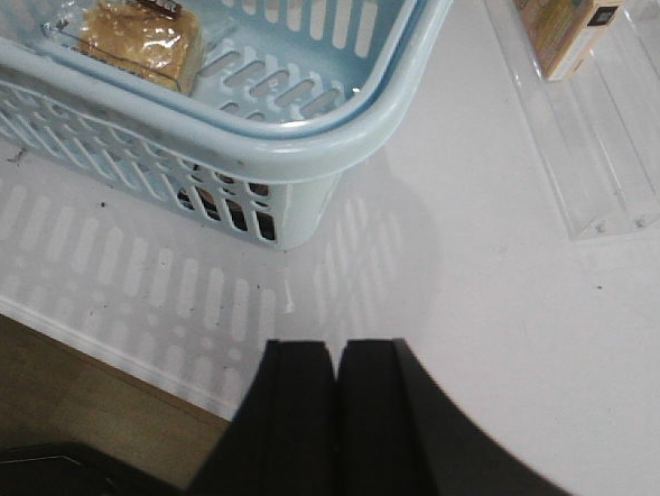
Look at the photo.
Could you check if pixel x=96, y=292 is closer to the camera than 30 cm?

no

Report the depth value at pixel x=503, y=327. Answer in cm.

about 38.2 cm

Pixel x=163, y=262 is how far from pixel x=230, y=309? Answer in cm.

about 5.8 cm

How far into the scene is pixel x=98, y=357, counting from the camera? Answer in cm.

about 35.4 cm

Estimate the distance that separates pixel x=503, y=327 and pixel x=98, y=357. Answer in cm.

about 26.8 cm

